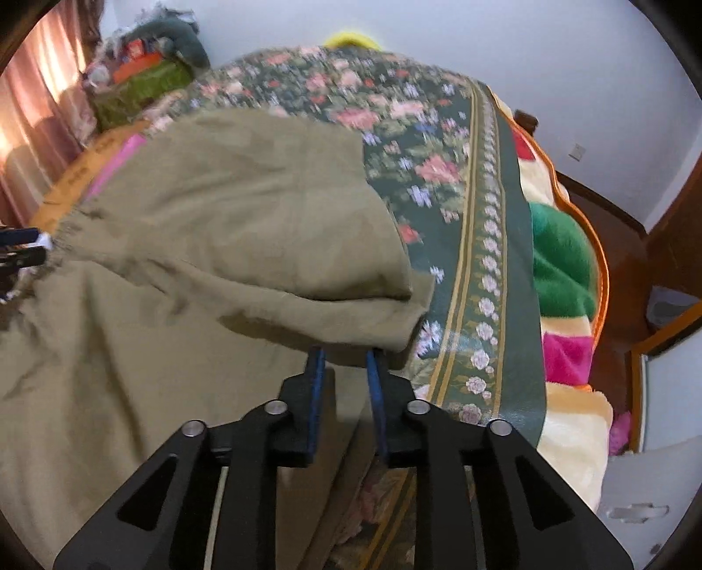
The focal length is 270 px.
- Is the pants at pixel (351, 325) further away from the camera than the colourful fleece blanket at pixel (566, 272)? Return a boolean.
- false
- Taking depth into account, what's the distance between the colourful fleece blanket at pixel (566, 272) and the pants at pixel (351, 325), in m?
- 0.185 m
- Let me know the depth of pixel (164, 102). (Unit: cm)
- 67.1 cm
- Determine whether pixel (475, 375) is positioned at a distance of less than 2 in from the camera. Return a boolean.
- false
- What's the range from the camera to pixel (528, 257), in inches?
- 6.7 in
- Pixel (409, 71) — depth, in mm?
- 351 mm
